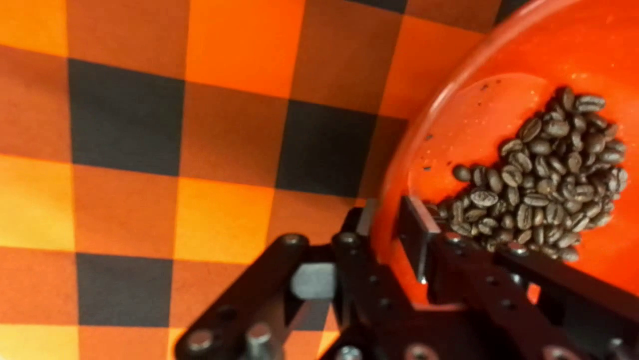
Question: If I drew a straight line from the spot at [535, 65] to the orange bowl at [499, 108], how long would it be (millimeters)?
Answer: Around 21 millimeters.

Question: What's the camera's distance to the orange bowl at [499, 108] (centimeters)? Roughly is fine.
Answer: Close to 16 centimeters.

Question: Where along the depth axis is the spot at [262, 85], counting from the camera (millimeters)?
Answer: Around 147 millimeters.

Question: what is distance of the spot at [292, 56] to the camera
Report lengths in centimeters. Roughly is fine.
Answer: Close to 14 centimeters.

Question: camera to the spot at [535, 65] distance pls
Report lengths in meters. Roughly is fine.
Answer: Maybe 0.15 meters.

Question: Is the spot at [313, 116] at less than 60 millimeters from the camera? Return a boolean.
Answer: false

